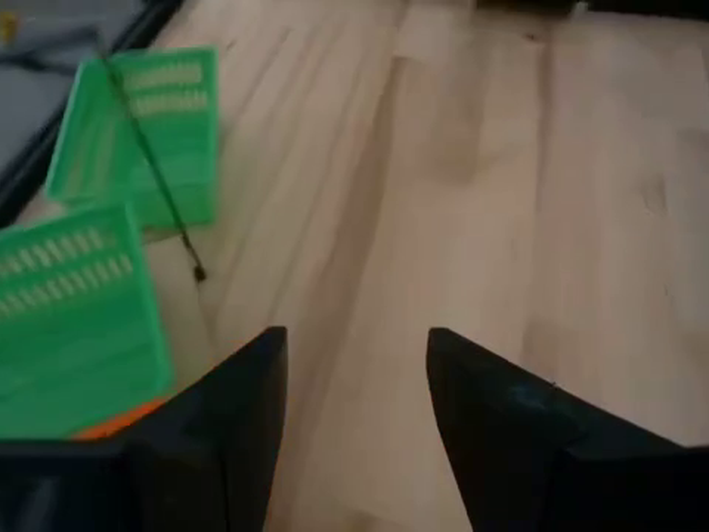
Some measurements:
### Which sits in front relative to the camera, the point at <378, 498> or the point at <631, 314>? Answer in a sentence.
The point at <378, 498> is nearer.

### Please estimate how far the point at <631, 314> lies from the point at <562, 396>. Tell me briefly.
Somewhere around 28.2 cm.

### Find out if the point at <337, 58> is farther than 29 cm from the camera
yes

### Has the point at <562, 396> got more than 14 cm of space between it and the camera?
no

